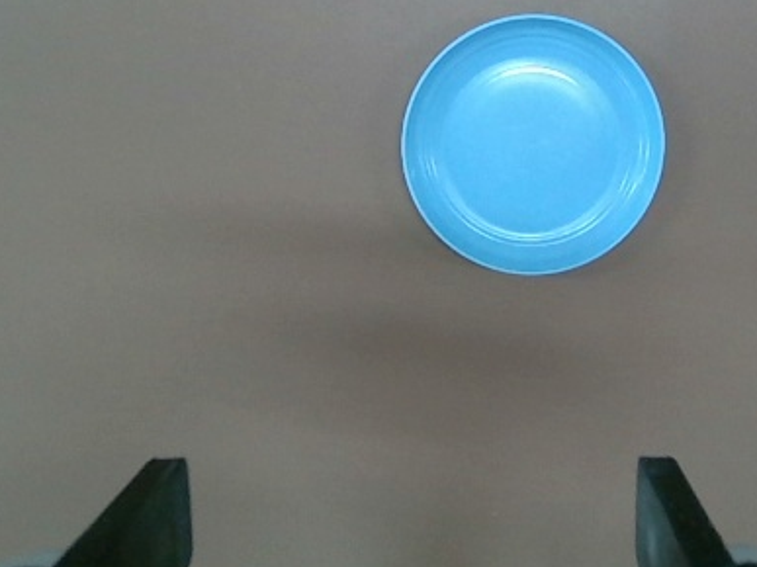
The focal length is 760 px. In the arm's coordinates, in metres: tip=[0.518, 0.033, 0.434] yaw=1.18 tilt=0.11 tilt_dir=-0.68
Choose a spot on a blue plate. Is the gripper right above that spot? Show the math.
Blue plate: pixel (533, 131)
Going straight down, the gripper lands at: (468, 159)
Gap right in the image ≈ 0.050 m
Gap up in the image ≈ 0.021 m
Image right, in the arm's axes = (cos(yaw), sin(yaw)) = (cos(1.18), sin(1.18)) = (0.381, 0.925)
Image up, in the arm's axes = (-sin(yaw), cos(yaw)) = (-0.925, 0.381)
Move = gap right · image right + gap up · image up = 0.050 · (0.381, 0.925) + 0.021 · (-0.925, 0.381) = (0.000, 0.054) m
New position = tip + move = (0.518, 0.033) + (0.000, 0.054) = (0.518, 0.087) m
Distance to move = √(0.000² + 0.054²) = 0.054 m
Lined up (within 0.02 m)? 0.054 ≥ 0.02, so no
